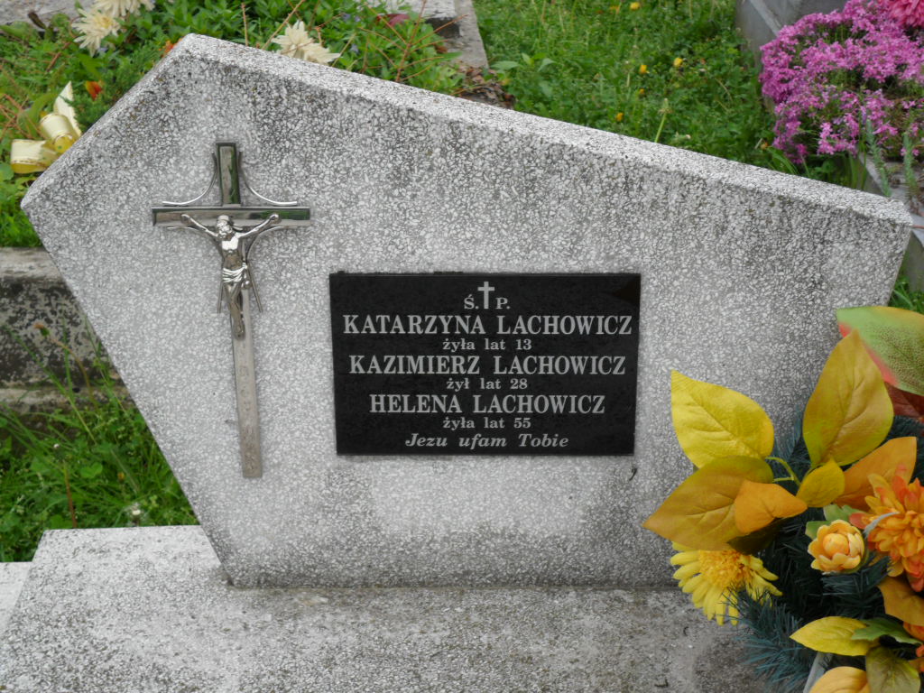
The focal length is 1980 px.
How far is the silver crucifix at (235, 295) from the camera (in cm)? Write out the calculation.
Endpoints: (164, 200), (261, 474)
Real size ≈ 28.2 cm
Size in the image = √((261 − 164)² + (474 − 200)²) = 291 px
Depth = focal length × real size / size in the image = 1980 × 28.2 / 291 = 191.9 cm
